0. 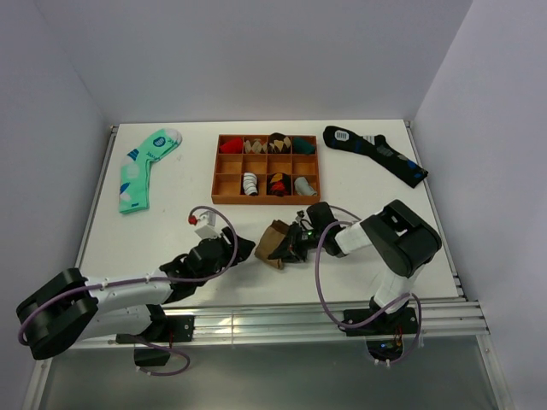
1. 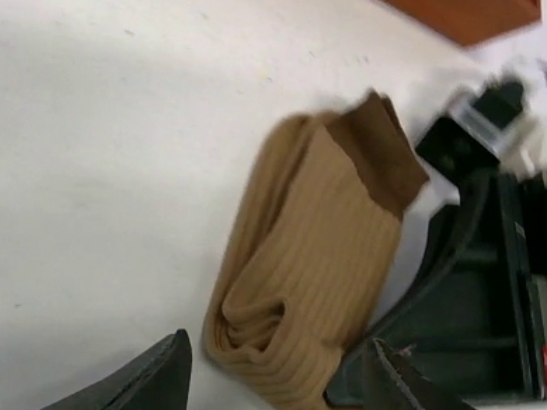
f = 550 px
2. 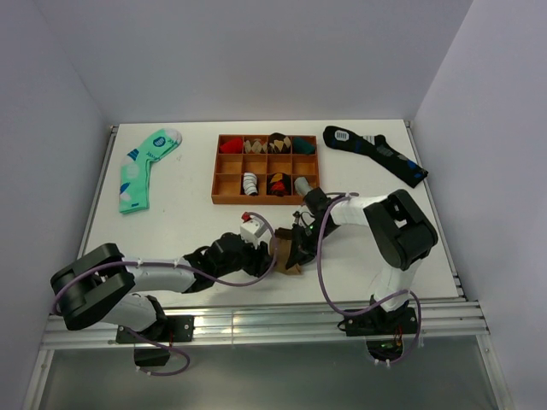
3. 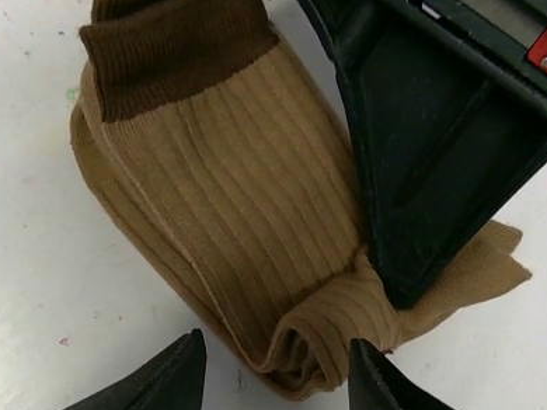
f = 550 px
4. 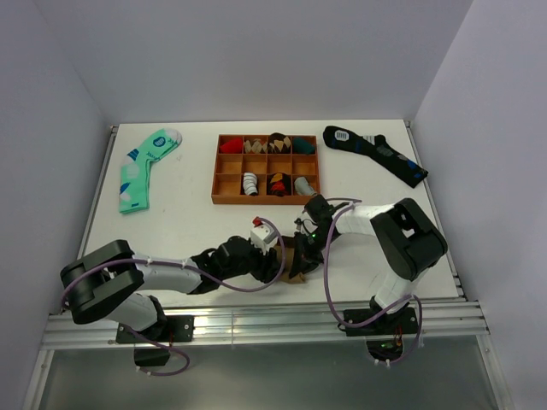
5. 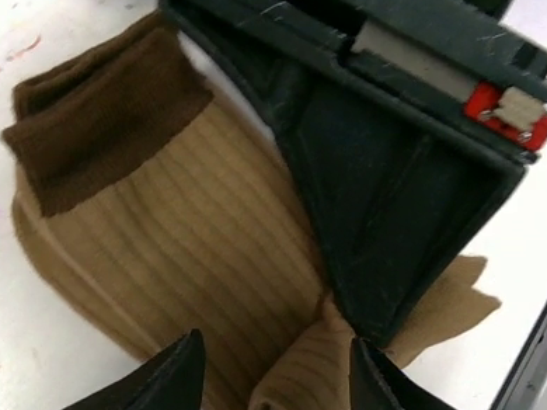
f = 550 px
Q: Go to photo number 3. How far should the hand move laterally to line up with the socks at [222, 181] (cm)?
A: Left: 2.0 cm
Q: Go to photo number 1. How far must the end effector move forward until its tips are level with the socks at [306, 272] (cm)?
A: 6.1 cm
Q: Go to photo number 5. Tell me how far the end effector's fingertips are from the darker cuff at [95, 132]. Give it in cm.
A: 8.5 cm
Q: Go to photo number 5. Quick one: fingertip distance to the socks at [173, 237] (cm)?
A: 5.2 cm
